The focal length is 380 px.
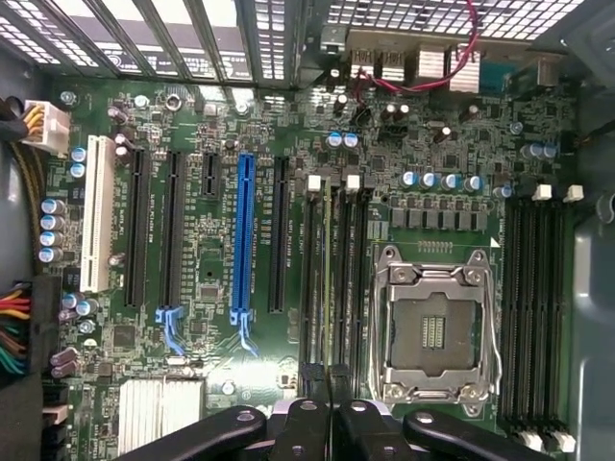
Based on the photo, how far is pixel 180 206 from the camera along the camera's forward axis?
222mm

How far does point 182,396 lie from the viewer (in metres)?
0.215

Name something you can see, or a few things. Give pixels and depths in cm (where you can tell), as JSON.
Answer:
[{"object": "ram", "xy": [327, 279]}, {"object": "empty CPU socket", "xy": [433, 331], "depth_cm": 23.1}]

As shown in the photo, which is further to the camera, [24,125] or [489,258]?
[489,258]

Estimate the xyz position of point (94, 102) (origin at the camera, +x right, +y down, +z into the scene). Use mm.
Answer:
(-125, -79, 222)

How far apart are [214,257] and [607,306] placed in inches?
9.17

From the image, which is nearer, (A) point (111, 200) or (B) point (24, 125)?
(B) point (24, 125)

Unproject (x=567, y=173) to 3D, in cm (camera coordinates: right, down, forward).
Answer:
(16.8, -4.0, 24.1)

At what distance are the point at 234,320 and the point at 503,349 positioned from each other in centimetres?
16.5

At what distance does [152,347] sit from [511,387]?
0.727 ft

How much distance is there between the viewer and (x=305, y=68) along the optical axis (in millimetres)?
226

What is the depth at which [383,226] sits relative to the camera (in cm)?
23.2

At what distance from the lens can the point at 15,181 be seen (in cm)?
20.5

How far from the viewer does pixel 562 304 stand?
0.770 ft

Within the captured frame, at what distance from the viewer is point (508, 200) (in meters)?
0.235

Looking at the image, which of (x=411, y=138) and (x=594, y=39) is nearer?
(x=594, y=39)

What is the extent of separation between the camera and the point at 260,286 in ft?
0.743

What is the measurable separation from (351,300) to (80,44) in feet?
0.649
